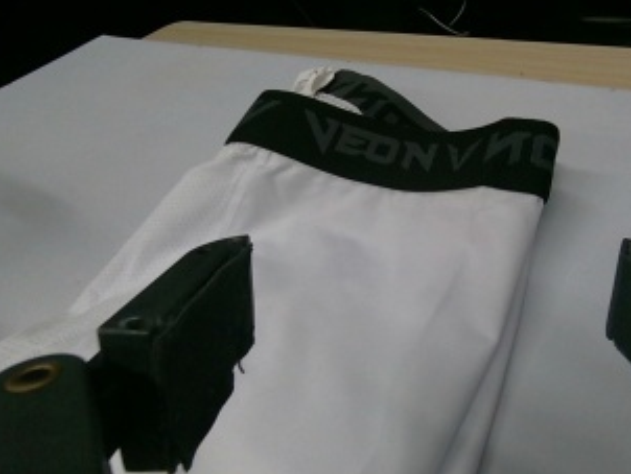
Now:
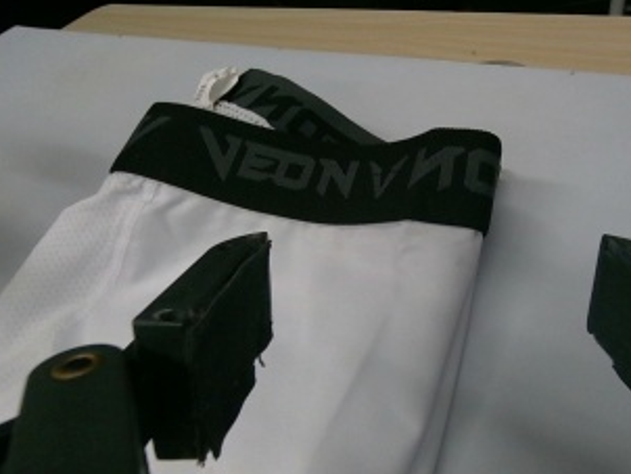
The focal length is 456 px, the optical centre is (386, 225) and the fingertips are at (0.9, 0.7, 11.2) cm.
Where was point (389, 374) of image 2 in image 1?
[460, 313]
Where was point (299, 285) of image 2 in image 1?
[386, 238]
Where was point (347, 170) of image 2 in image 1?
[428, 150]
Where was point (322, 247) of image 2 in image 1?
[406, 210]
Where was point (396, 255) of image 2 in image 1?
[472, 215]
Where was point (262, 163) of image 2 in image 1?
[355, 142]
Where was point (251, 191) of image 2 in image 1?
[347, 163]
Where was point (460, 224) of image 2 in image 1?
[527, 191]
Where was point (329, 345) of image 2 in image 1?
[413, 284]
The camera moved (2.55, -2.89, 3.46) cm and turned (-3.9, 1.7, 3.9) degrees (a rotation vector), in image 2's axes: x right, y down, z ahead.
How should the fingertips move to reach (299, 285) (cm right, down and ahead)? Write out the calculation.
Match in image 1: (386, 238)
Lens distortion: small
Corrected for the turn = (386, 238) rotated by (3.9, -1.7, -3.9) degrees = (372, 207)
Shift in y = 207 - 285 = -78 px
Pixels from centre = 207 - 225 = -18 px
Depth = (focal length * move down - pixels from centre * move ahead) / shift = (456 * (-2.89) - (-18) * 3.46) / (-78) = (-1317.84 - (-62.28)) / (-78) = -1255.56 / (-78) = 16.1 cm
Right of the camera = (x - centre x) * depth / focal length = (299 - 386) * 16.1 / 456 = -3.1 cm
Down from the camera = (y - centre y) * depth / focal length = (285 - 225) * 16.1 / 456 = 2.1 cm
Offset = (right, down, depth) - fingertips = (-3.1, 2.1, 16.1) - (0.9, 0.7, 11.2) = (-4.0, 1.4, 4.9) cm
Between the fingers? no
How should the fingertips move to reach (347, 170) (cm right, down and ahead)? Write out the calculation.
Match in image 1: (428, 150)
Lens distortion: small
Corrected for the turn = (428, 150) rotated by (3.9, -1.7, -3.9) degrees = (409, 116)
Shift in x = 409 - 347 = 62 px
Pixels from centre = 409 - 386 = 23 px
Depth = (focal length * move right - pixels from centre * move ahead) / shift = (456 * 2.55 - 23 * 3.46) / 62 = (1162.8 - 79.58) / 62 = 1083.22 / 62 = 17.5 cm
Right of the camera = (x - centre x) * depth / focal length = (347 - 386) * 17.5 / 456 = -1.5 cm
Down from the camera = (y - centre y) * depth / focal length = (170 - 225) * 17.5 / 456 = -2.1 cm
Offset = (right, down, depth) - fingertips = (-1.5, -2.1, 17.5) - (0.9, 0.7, 11.2) = (-2.4, -2.8, 6.3) cm
Between the fingers? no
